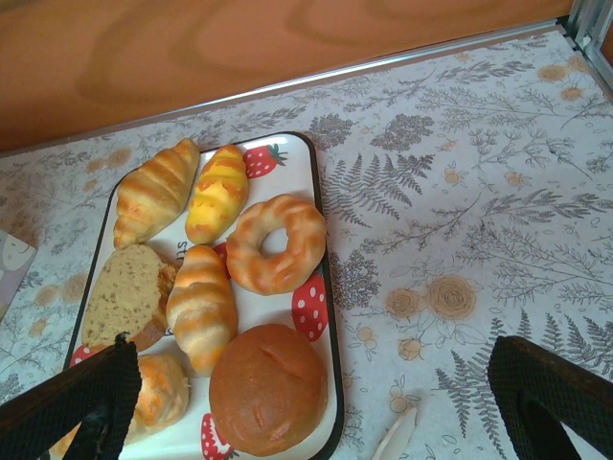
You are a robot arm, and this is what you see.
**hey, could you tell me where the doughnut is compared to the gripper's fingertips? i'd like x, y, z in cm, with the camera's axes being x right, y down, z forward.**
(-2.3, 0.3, 23.8)

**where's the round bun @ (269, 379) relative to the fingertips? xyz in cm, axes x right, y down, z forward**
(-2.9, 7.2, 17.0)

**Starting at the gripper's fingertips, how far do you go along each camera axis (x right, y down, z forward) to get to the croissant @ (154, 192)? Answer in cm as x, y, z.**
(-16.9, -7.7, 31.0)

